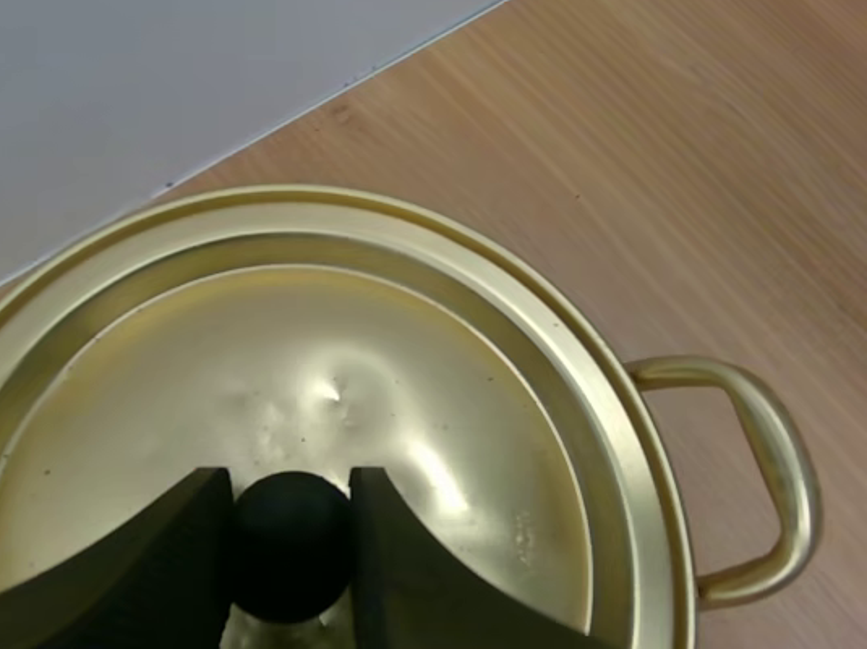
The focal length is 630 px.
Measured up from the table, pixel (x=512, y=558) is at 2.6 inches.
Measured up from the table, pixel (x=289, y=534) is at 3.3 inches.
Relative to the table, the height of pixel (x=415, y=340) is 2.7 inches.
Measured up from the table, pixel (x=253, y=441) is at 2.5 inches.
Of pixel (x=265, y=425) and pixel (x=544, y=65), pixel (x=265, y=425) is higher.
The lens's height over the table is 8.1 inches.
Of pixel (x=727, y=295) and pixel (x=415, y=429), pixel (x=727, y=295) is lower.
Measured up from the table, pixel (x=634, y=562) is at 2.9 inches.
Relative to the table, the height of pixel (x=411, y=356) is 2.7 inches.
